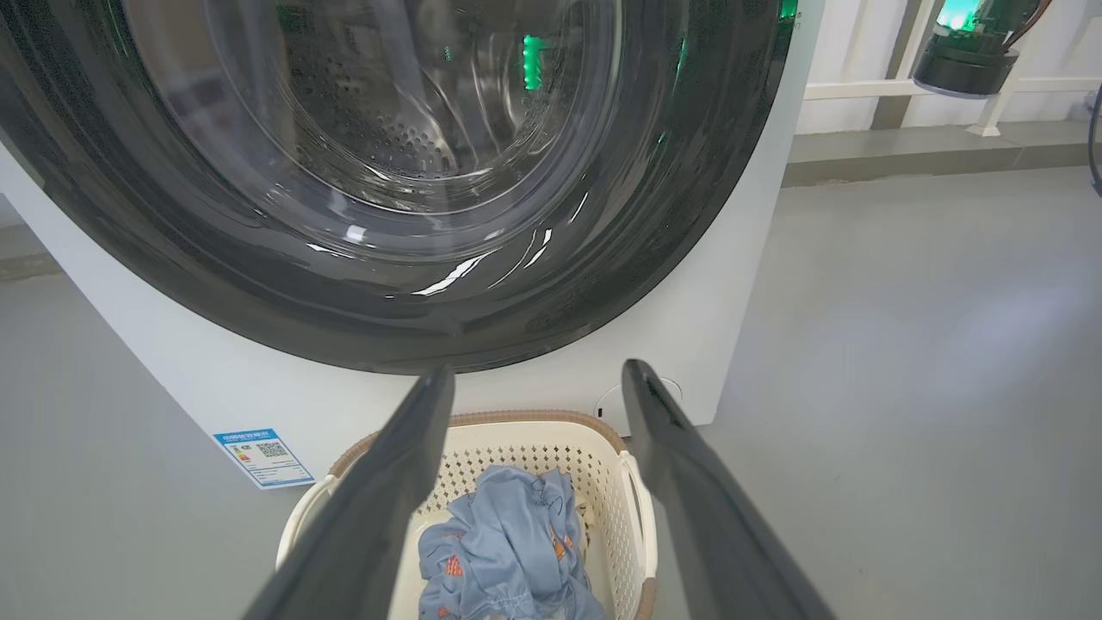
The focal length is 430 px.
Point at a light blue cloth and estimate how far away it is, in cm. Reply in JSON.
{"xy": [510, 528], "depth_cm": 34.3}
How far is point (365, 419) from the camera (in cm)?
44.7
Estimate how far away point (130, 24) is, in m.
0.23
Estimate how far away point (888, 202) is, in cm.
105.4
